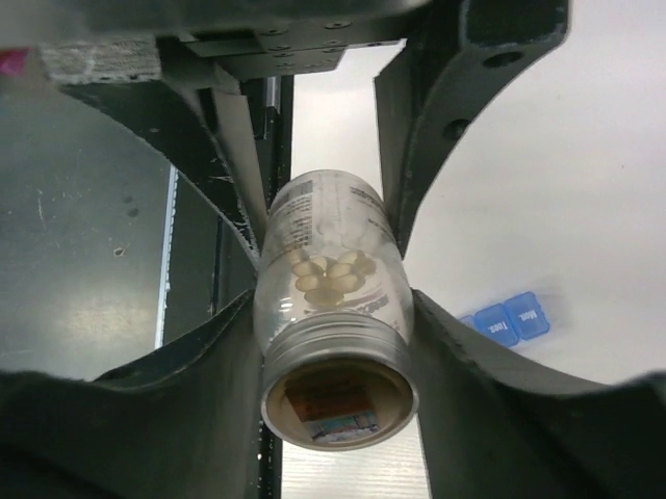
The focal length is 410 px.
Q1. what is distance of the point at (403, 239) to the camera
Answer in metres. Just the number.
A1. 0.164

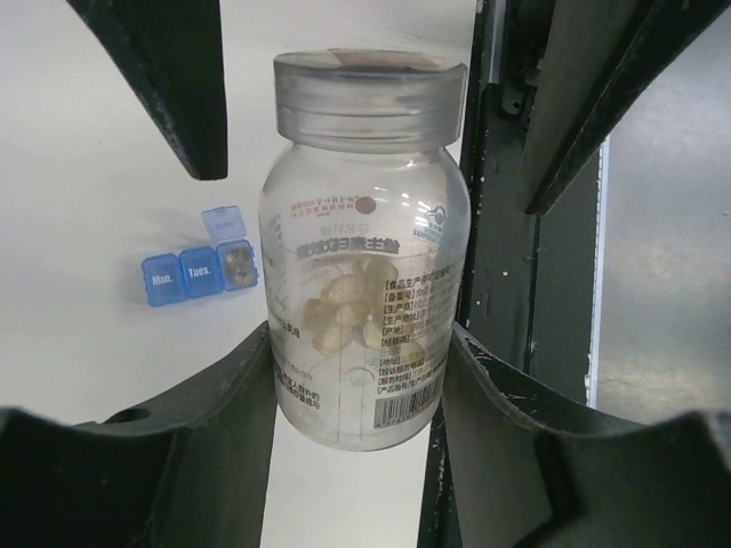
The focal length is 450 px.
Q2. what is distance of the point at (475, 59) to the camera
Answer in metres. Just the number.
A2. 0.439

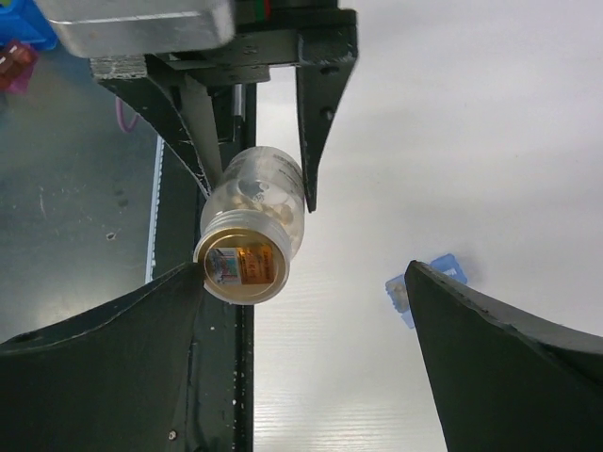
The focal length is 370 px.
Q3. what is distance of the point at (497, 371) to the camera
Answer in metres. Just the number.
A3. 0.079

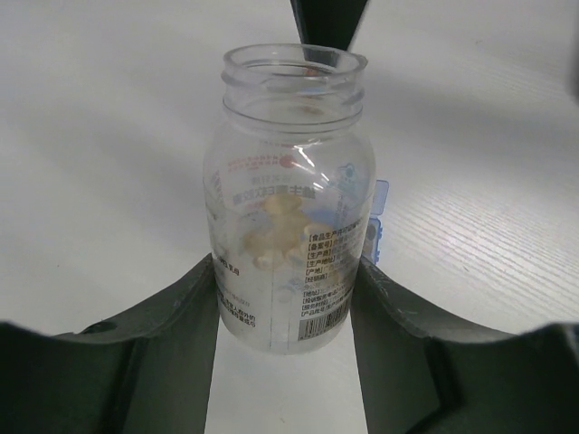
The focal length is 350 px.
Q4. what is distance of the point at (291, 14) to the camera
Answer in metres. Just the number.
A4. 0.345

